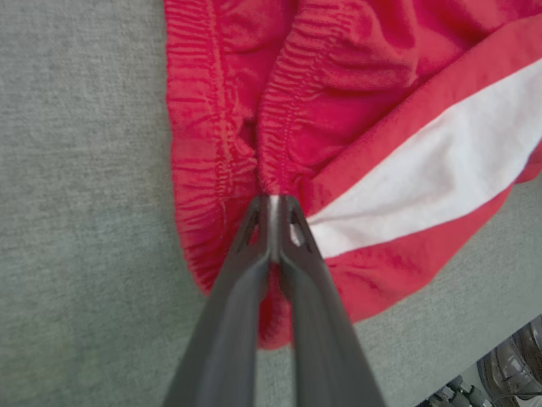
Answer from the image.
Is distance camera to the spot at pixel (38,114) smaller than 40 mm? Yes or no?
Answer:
no
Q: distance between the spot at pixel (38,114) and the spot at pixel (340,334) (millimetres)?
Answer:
About 96 mm, straight-line.
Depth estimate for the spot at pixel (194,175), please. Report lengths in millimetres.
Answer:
Maybe 100 mm.
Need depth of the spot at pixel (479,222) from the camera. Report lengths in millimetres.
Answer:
The depth is 126 mm.
